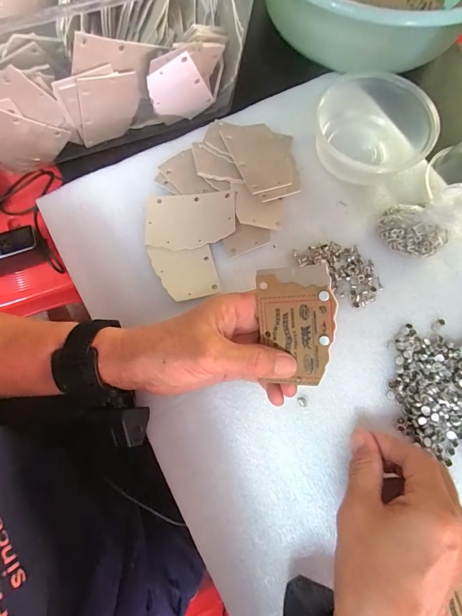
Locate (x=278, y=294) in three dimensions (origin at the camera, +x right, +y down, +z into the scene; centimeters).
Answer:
(3.4, -1.0, 24.6)

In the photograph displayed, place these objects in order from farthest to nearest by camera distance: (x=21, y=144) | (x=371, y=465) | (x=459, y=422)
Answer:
(x=21, y=144)
(x=459, y=422)
(x=371, y=465)

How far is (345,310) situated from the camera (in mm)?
309

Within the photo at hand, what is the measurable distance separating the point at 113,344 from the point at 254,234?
0.539 feet

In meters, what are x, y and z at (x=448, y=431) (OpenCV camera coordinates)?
(0.176, 0.100, 0.276)

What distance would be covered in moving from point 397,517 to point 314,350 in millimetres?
107

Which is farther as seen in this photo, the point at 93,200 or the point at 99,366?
the point at 93,200

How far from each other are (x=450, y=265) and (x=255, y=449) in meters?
0.249

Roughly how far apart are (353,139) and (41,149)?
12.47 inches

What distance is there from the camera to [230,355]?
227mm

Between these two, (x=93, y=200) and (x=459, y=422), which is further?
(x=93, y=200)

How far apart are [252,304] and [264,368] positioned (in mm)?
49

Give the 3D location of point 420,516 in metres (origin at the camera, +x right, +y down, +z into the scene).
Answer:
(0.106, 0.117, 0.191)

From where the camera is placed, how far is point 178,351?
228 millimetres

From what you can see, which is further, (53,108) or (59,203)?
(59,203)

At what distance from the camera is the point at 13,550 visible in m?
0.200

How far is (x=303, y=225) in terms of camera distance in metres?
0.329

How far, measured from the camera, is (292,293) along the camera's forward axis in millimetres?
242

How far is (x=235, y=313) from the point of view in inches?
9.68

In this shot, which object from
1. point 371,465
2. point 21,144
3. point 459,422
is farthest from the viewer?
point 21,144

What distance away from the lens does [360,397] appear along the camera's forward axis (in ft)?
0.943

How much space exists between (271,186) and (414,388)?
216 millimetres

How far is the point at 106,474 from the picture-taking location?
12.49 inches
